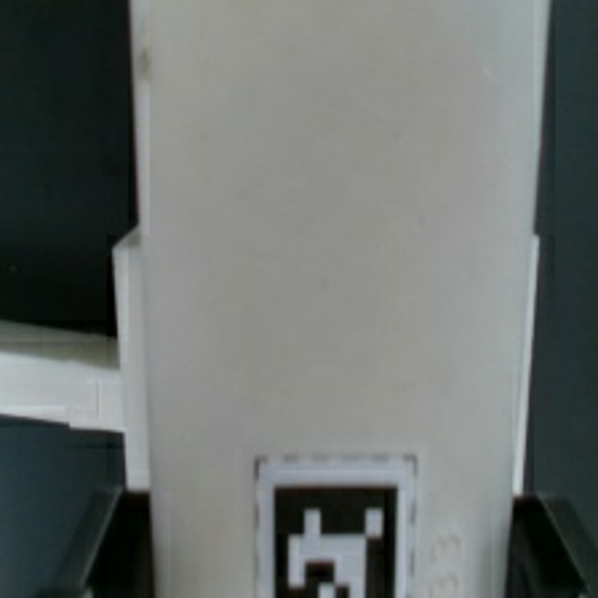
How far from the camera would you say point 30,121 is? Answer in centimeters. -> About 24.0 centimeters.
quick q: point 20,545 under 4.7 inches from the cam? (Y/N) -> N
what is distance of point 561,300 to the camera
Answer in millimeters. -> It's about 265 millimeters away.
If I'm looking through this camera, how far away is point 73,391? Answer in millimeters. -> The camera is 240 millimeters from point 73,391.
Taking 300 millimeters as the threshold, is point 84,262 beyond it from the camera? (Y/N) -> N
